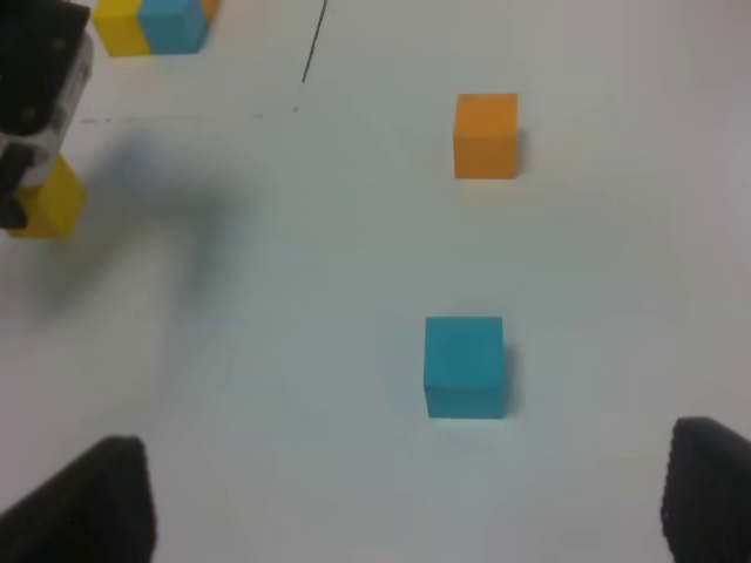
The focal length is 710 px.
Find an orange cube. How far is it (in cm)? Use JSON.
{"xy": [487, 137], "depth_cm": 45.8}
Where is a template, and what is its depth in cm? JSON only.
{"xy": [154, 24], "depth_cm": 58.0}
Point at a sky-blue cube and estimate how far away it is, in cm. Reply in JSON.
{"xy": [466, 367], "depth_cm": 35.7}
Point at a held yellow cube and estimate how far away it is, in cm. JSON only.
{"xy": [47, 203], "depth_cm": 40.1}
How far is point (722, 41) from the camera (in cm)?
56.0
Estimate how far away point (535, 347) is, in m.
0.405
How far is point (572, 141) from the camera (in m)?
0.505
